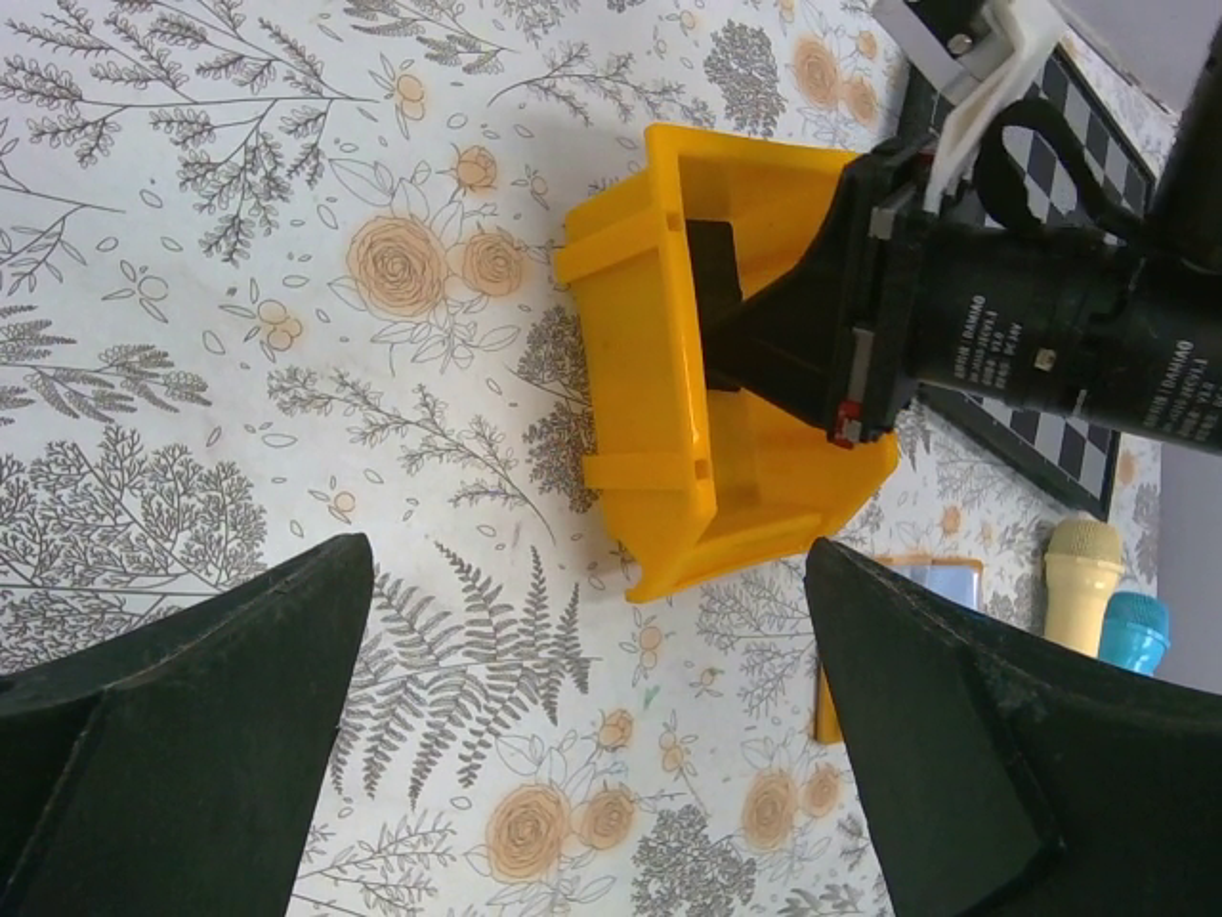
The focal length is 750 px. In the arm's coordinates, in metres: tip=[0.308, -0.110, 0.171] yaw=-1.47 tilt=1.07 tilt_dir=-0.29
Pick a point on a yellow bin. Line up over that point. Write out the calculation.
Yellow bin: pixel (707, 495)
Going straight down, the gripper lands at: (351, 536)
Gap right in the picture ≈ 0.104 m
Gap up in the picture ≈ 0.016 m
Picture right, in the arm's axes = (cos(yaw), sin(yaw)) = (cos(-1.47), sin(-1.47)) = (0.101, -0.995)
Picture up, in the arm's axes = (-sin(yaw), cos(yaw)) = (0.995, 0.101)
Move = gap right · picture right + gap up · picture up = 0.104 · (0.101, -0.995) + 0.016 · (0.995, 0.101) = (0.026, -0.102) m
Target = tip + move = (0.308, -0.110) + (0.026, -0.102) = (0.334, -0.212) m
Length of the move = √(0.026² + (-0.102)²) = 0.105 m
Lined up to begin with (within 0.02 m)? 0.105 ≥ 0.02, so no
